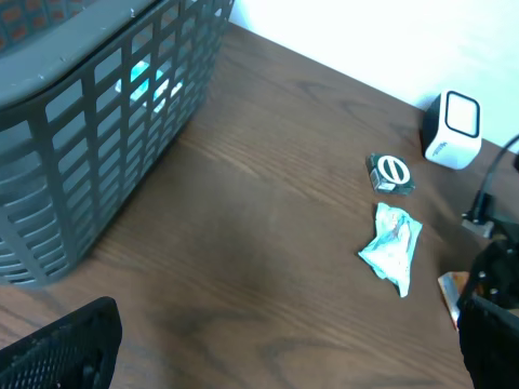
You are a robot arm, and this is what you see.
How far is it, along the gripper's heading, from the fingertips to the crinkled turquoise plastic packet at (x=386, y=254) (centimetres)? around 29.5 cm
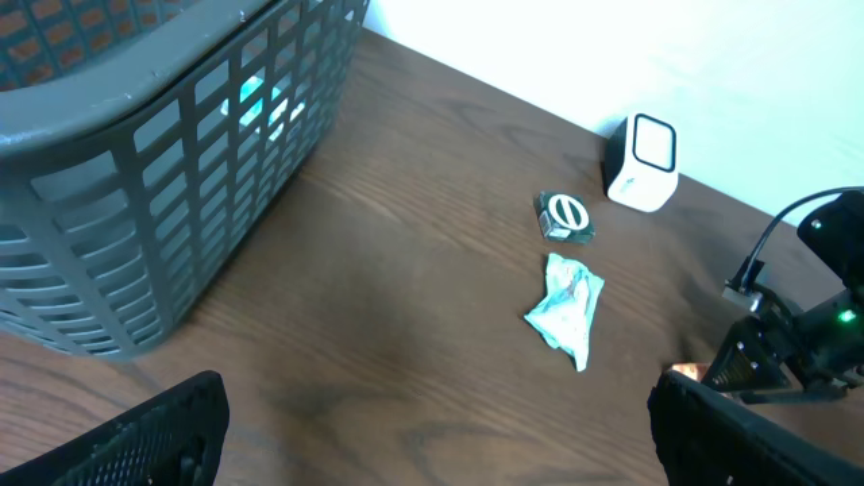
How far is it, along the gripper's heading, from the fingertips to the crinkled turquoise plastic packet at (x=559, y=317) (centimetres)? around 29.5 cm
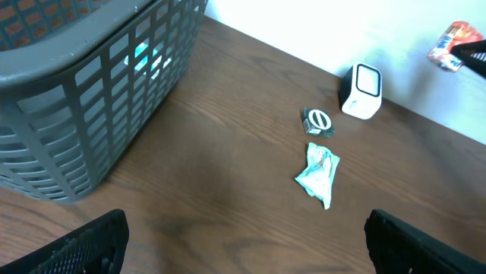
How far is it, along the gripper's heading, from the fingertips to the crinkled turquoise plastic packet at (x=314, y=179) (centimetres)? around 29.5 cm
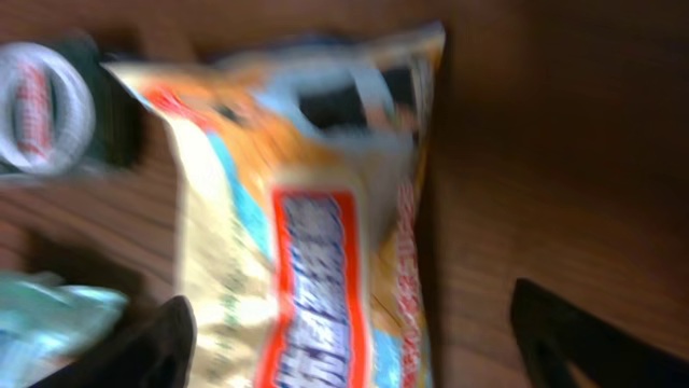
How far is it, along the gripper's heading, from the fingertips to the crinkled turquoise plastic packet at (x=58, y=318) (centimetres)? around 4.8 cm
